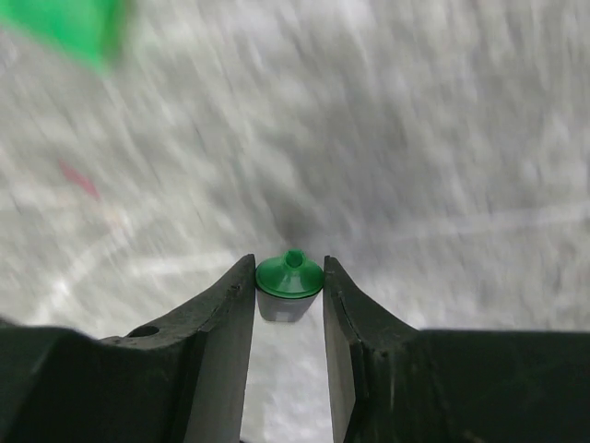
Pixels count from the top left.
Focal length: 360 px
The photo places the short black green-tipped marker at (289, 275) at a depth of 13 cm.
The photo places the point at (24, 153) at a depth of 15 cm.
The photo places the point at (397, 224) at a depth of 17 cm.
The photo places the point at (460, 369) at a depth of 3 cm.
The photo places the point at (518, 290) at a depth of 20 cm.
